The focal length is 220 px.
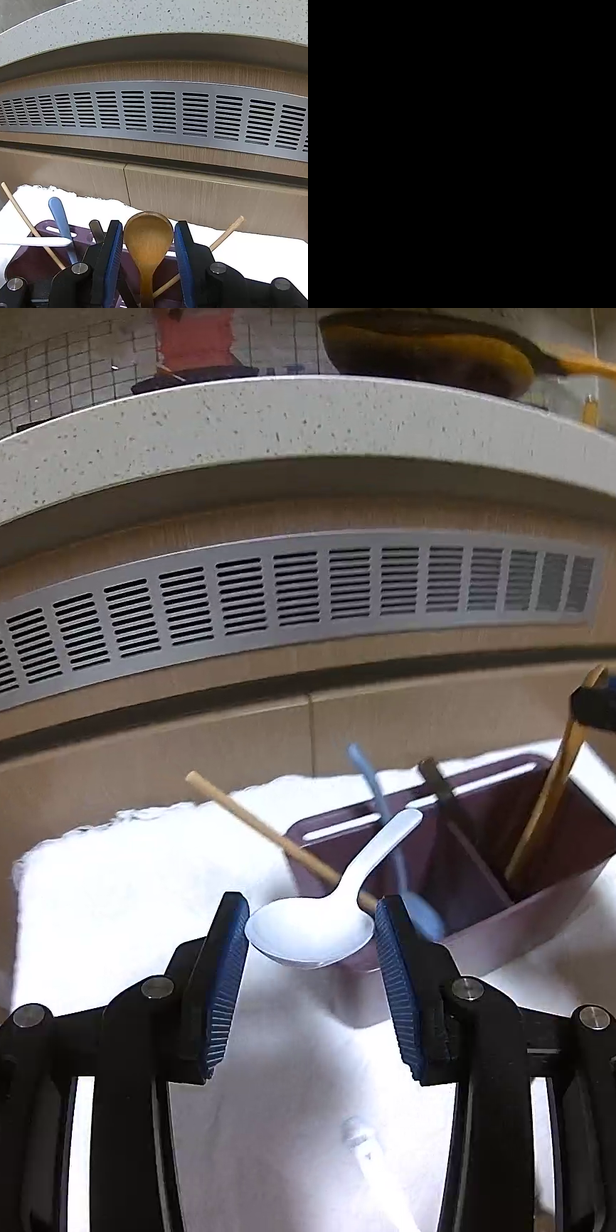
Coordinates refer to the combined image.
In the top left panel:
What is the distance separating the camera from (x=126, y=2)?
0.575 ft

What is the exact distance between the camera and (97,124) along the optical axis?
0.973 feet

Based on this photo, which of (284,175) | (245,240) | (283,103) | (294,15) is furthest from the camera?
(245,240)

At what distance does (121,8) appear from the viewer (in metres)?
0.18

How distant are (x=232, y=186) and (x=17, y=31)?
368 millimetres

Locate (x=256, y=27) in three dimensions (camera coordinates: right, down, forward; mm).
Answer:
(91, -113, 154)

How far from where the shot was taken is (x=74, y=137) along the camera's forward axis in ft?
1.07

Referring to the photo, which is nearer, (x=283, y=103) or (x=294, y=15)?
(x=294, y=15)

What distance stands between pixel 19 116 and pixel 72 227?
0.25m

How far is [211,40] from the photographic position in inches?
7.68

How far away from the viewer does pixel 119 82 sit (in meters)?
0.25

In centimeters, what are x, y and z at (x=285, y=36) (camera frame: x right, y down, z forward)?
(11.7, -10.6, 14.8)

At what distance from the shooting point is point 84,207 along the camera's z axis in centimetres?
37.8

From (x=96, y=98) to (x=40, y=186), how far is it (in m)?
0.28

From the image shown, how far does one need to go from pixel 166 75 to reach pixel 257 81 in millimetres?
100

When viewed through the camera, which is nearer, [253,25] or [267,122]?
[253,25]

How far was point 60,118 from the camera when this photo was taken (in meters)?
0.31
